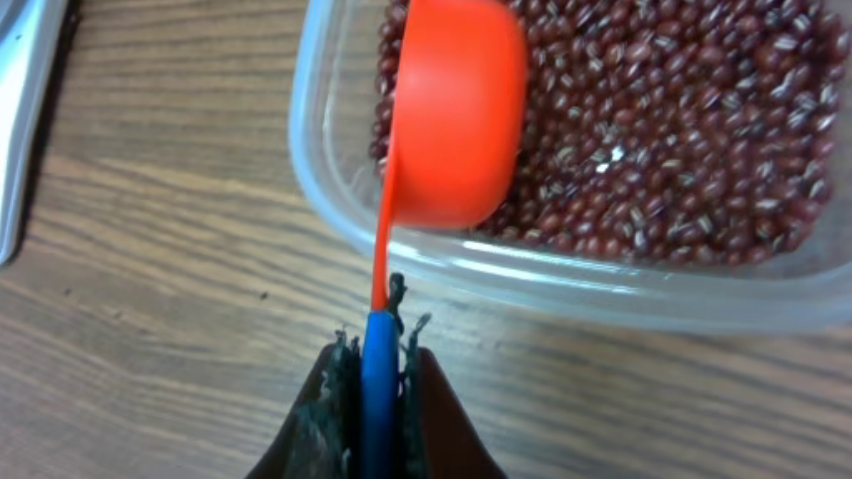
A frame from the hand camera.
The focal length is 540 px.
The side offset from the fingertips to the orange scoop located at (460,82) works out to 1.5 cm to the right.
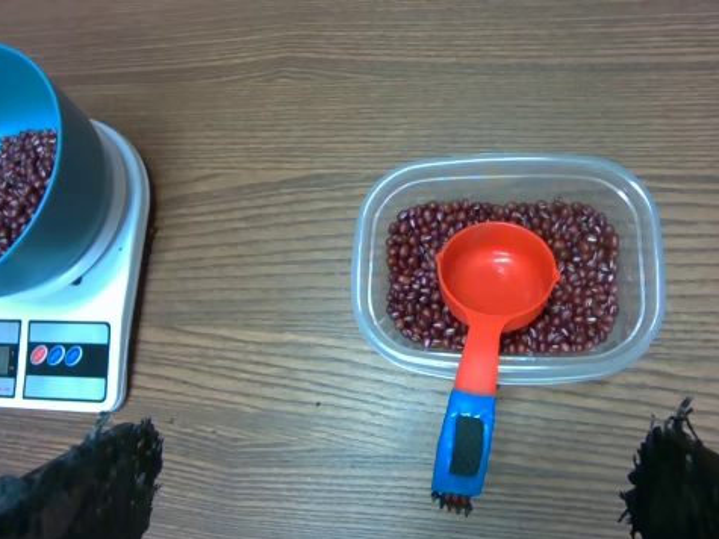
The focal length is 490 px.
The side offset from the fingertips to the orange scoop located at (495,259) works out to 5.5 cm to the right.
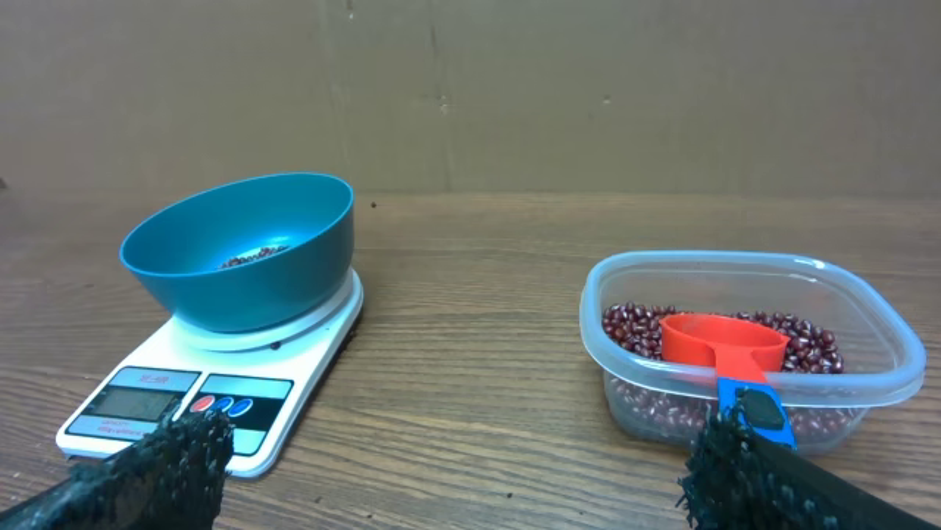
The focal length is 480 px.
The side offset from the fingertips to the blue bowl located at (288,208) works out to 16.7 cm to the left.
